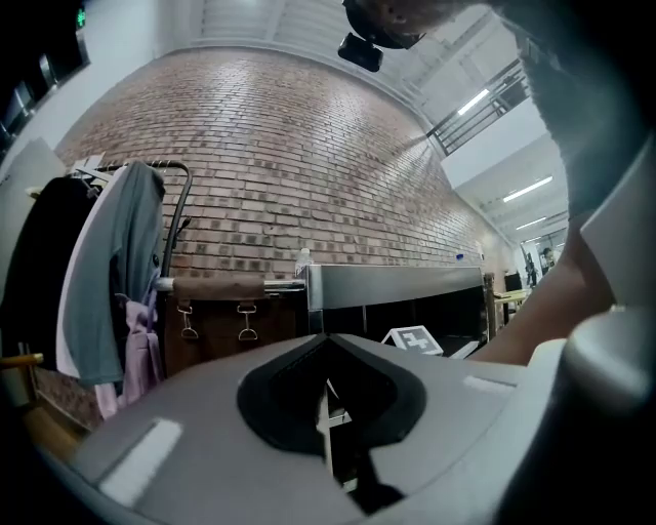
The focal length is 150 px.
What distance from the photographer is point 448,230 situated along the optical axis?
5.025ft

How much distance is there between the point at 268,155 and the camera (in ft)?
2.682

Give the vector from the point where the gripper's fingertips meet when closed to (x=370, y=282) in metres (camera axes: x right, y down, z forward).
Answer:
(0.074, -0.010, 0.181)

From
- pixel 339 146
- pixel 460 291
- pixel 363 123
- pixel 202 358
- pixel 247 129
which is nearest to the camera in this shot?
pixel 202 358

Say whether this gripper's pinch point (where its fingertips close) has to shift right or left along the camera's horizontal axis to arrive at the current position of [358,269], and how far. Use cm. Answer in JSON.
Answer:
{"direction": "right", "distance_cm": 4.9}

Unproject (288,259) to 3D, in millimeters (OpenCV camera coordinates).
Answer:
(-188, -1, 723)

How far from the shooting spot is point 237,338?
21.9cm

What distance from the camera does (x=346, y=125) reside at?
4.123ft

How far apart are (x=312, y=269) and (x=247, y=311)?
0.125 m

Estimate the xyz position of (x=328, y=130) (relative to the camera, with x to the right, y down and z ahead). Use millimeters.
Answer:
(4, -1124, 1112)

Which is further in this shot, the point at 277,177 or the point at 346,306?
the point at 277,177

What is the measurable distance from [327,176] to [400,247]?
71.3 centimetres

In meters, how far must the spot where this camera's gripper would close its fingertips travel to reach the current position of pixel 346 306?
0.160

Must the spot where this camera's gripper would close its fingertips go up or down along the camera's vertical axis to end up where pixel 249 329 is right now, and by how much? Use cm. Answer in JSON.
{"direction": "down", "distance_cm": 6.0}

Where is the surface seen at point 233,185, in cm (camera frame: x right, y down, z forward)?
(-49.9, -39.6, 69.3)

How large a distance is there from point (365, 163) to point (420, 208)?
699mm

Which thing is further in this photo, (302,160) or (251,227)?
(302,160)

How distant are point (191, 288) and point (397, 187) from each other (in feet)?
5.064

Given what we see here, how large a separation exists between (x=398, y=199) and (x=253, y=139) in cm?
119.8

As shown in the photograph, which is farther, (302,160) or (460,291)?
(302,160)

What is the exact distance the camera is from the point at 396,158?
144.4cm

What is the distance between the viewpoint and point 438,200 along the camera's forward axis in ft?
5.302

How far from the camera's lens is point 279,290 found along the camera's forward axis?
246 mm

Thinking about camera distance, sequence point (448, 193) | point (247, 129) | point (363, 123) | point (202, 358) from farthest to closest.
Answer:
point (448, 193) > point (363, 123) > point (247, 129) > point (202, 358)

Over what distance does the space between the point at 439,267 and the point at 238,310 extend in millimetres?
477

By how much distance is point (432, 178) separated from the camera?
1.738 meters

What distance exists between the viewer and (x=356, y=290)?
277 millimetres
